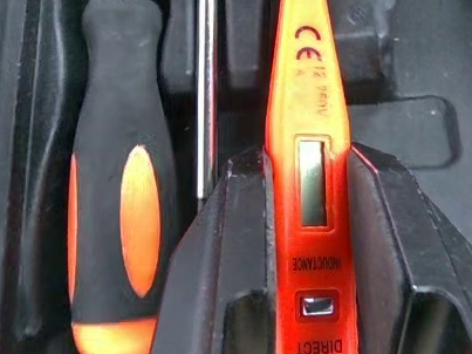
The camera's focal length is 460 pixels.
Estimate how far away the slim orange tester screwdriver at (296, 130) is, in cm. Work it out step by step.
True span ~ 1.7 cm
Edges: (266, 132), (350, 129)
Apparent span = sqrt((350 - 266)**2 + (132 - 129)**2) = 84 px
Distance from the camera = focal length * true span / apparent span = 460 * 1.7 / 84 = 9.3 cm
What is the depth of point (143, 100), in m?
0.105
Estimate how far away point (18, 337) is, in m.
0.091
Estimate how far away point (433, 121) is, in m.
0.115
